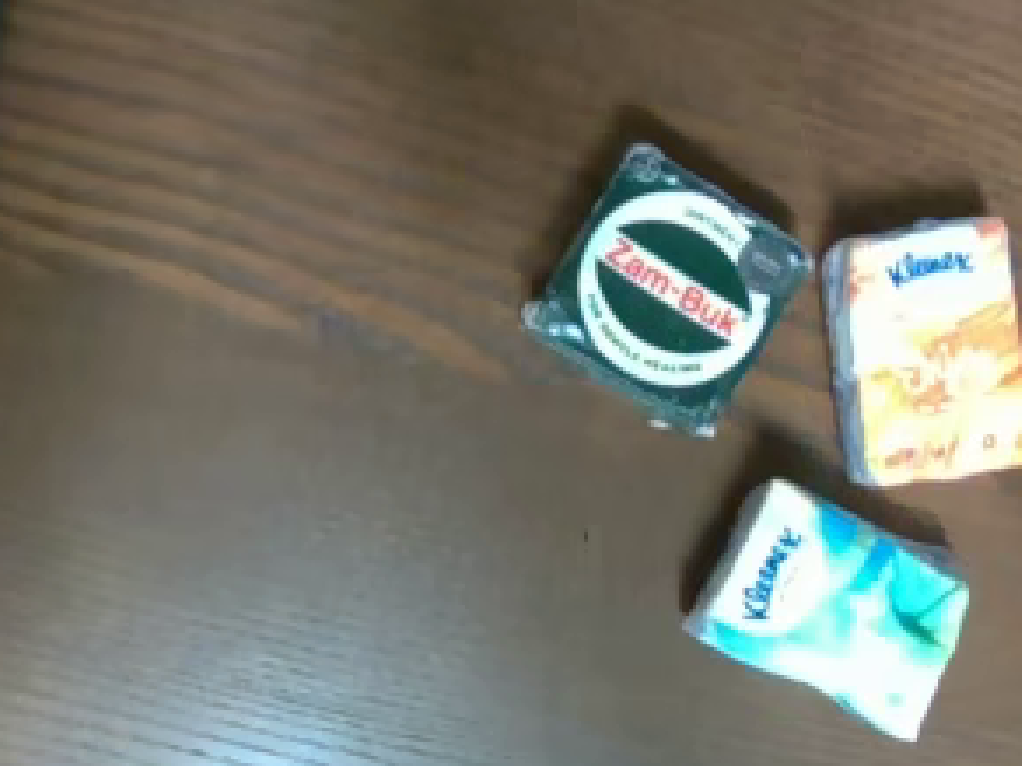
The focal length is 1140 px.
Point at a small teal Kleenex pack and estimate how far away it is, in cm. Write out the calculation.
Pixel: (831, 606)
Edge pixels: (729, 551), (946, 657)
Apparent span = √((946 - 729)² + (657 - 551)²) = 242 px
Actual span ≈ 7.2 cm
Depth = focal length × actual span / apparent span = 1140 × 7.2 / 242 = 33.9 cm
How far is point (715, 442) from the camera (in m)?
0.35
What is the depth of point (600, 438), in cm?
34.6
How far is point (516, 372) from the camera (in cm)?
34.2
